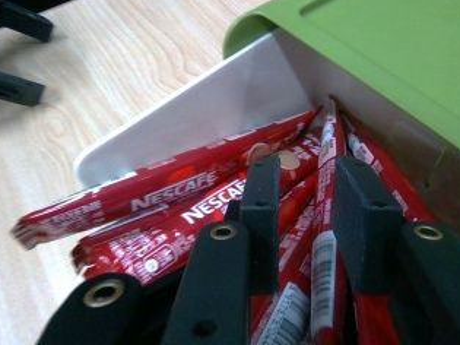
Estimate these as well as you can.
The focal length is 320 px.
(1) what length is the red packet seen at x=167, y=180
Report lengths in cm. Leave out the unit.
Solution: 13.2
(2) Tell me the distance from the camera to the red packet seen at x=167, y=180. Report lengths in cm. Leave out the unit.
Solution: 12.8
